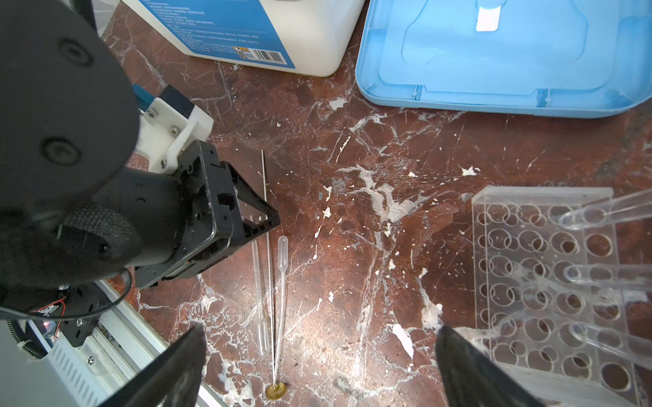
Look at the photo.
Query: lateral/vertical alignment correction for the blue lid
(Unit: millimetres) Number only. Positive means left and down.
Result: (-204, -107)
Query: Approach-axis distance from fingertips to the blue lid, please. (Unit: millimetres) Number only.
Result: 188
